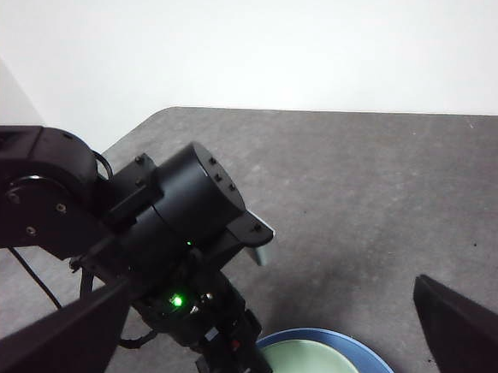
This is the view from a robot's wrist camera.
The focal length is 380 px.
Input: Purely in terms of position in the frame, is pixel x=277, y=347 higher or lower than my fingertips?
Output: lower
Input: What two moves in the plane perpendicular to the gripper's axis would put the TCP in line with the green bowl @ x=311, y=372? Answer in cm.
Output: right: 3.8 cm; down: 22.4 cm
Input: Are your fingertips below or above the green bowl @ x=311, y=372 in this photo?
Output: above
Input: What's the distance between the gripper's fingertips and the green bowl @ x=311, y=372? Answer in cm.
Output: approximately 29.2 cm
